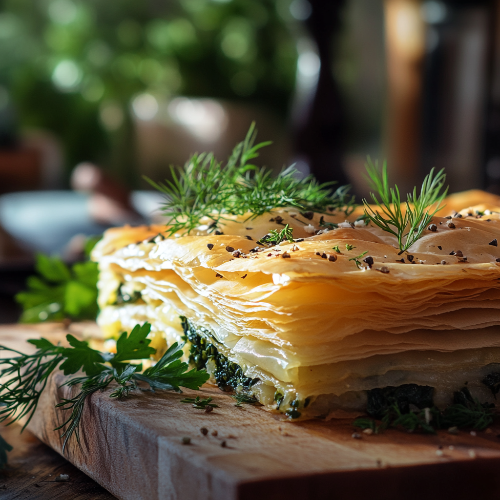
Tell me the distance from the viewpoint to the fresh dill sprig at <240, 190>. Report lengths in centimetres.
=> 31.0
